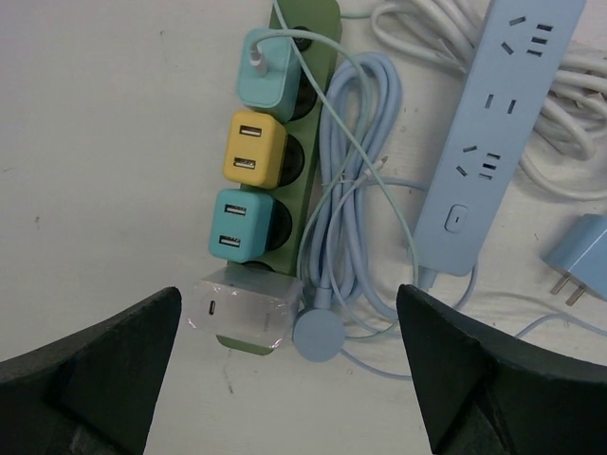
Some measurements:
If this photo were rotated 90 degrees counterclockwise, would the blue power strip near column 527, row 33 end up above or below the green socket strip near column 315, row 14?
Above
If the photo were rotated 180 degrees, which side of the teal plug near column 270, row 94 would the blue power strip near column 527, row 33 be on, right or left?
Left
